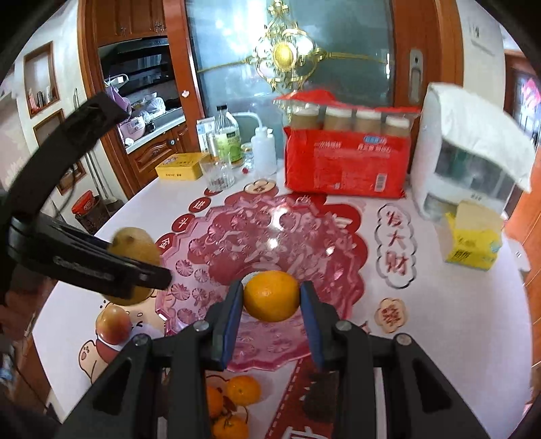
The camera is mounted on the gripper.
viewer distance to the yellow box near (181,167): 57.0 centimeters
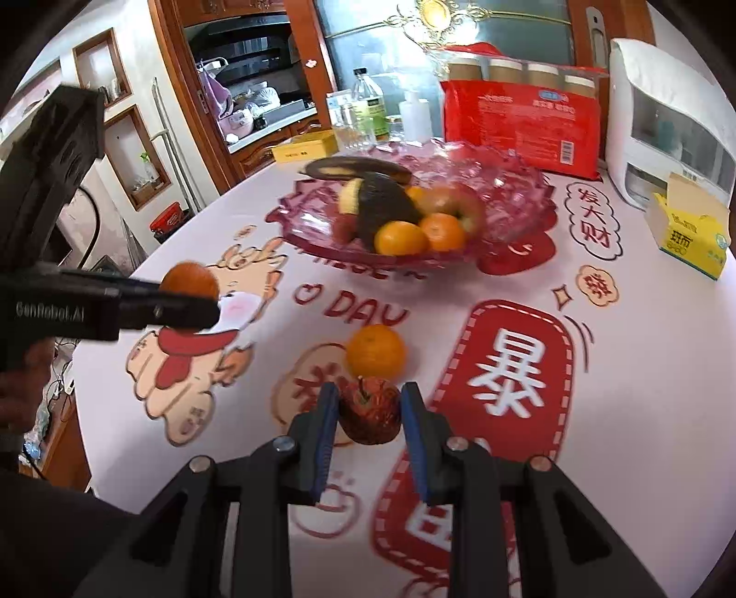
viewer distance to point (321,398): 10.9 centimeters
